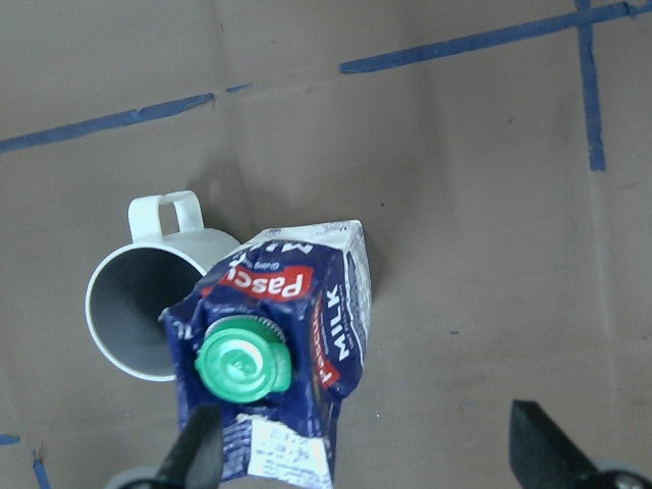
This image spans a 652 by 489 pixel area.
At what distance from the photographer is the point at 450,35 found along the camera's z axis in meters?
0.323

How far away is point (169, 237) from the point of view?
292 millimetres

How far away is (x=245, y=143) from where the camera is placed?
346 millimetres

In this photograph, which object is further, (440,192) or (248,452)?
(440,192)

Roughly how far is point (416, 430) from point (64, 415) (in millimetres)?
293

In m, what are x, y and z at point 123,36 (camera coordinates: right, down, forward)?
(-0.146, -0.150, 0.339)

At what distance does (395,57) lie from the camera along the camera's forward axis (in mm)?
328

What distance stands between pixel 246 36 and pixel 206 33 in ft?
0.094

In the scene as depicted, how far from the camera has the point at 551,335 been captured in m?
0.355

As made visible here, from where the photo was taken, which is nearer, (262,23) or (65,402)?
(262,23)

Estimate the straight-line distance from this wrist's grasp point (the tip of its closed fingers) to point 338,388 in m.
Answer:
0.049

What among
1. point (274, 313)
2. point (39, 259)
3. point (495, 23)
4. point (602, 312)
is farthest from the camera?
point (39, 259)

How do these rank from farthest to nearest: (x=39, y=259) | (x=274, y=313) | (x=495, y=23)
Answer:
(x=39, y=259) > (x=495, y=23) > (x=274, y=313)

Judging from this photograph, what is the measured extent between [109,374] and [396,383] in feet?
0.767

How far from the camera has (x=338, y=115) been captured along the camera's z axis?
338 mm

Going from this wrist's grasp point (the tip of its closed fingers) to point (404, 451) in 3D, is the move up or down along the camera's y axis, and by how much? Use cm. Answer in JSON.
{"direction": "down", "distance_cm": 10.9}

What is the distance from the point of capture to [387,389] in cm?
37.3

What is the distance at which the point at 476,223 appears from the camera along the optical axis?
34.4 centimetres

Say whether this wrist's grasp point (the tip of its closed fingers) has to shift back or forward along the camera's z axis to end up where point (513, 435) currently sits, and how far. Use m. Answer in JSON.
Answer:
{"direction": "back", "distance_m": 0.018}

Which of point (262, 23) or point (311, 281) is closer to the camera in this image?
point (311, 281)

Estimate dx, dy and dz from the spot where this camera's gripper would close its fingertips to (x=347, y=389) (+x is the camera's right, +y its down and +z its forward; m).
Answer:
(-0.003, 0.009, 0.056)

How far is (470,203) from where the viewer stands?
0.342 m

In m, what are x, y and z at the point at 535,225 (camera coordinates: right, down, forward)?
(0.149, -0.014, 0.342)

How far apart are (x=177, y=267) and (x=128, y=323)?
6.2cm

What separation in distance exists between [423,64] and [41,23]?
0.907 ft

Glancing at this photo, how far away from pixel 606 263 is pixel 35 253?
0.434 m

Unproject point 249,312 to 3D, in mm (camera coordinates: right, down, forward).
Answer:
(-30, 26, 180)
